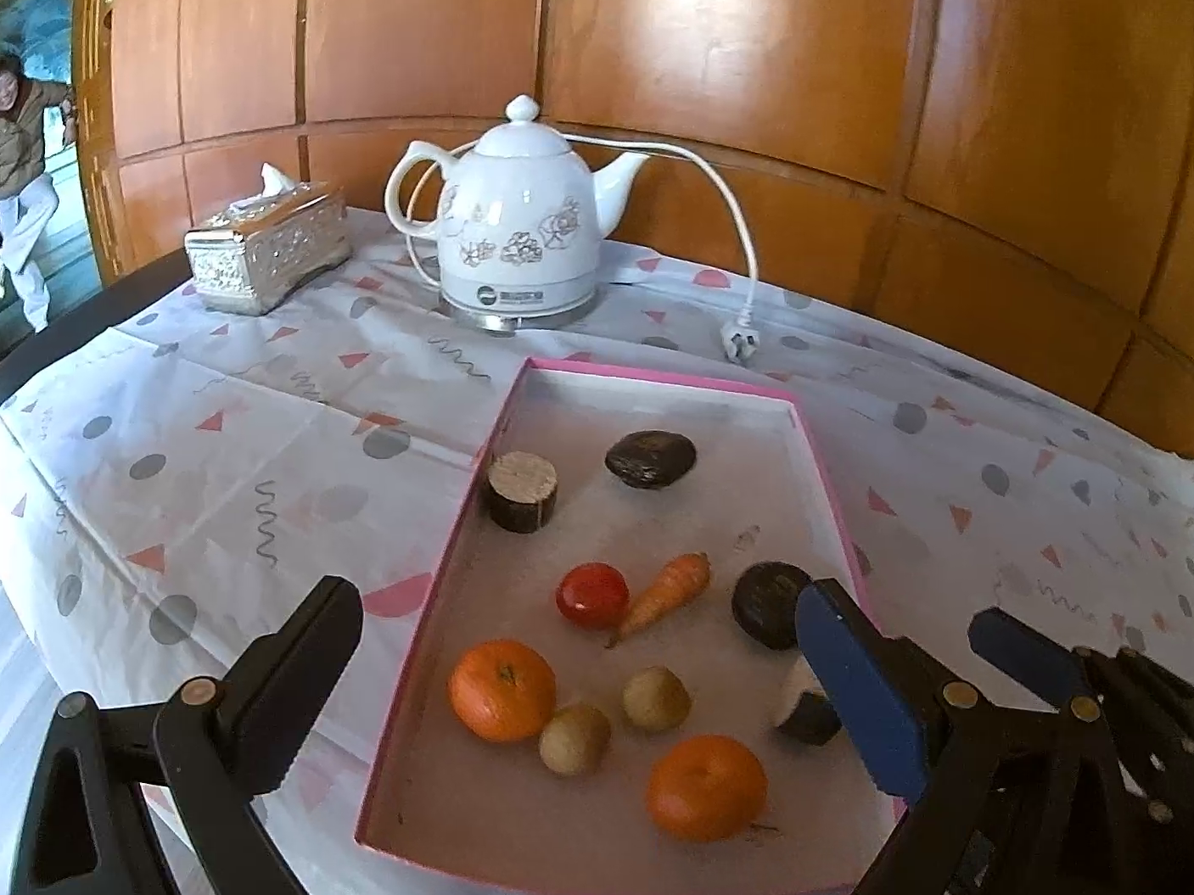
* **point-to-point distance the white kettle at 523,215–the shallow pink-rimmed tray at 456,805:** 37.5 centimetres.
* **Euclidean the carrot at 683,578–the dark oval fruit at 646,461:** 6.9 centimetres.
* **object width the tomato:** 3.0 centimetres.
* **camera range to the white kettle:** 37.7 centimetres.
